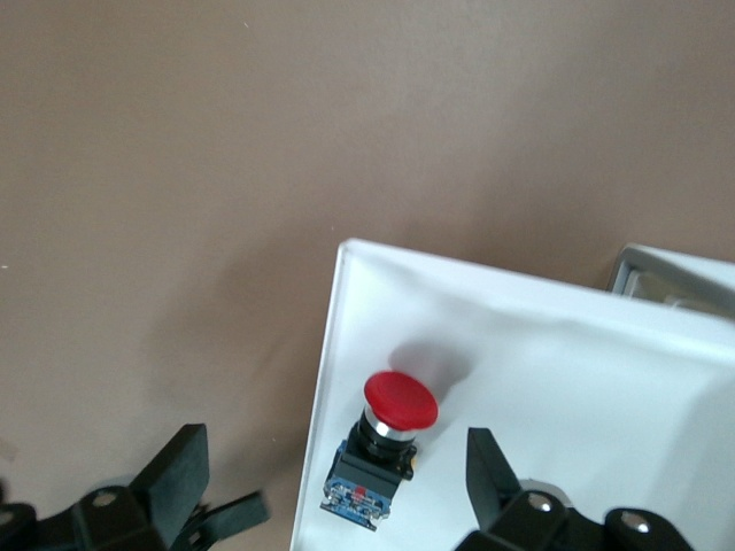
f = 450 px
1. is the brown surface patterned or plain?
it's mostly plain, with a few tiny pale specks.
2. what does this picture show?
a red push button with a black and blue base lies in a white tray on a brown surface, with black gripper fingers at the bottom edge.
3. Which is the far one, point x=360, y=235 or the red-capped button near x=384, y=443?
Point x=360, y=235 is further.
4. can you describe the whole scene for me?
a white tray sits on a plain brown surface, and a mushroom-shaped red button with a dark body is lying inside it. two black gripper fingers come in from the bottom, one on each side of the button. part of another object with a grey rim and a white section shows at the right edge.
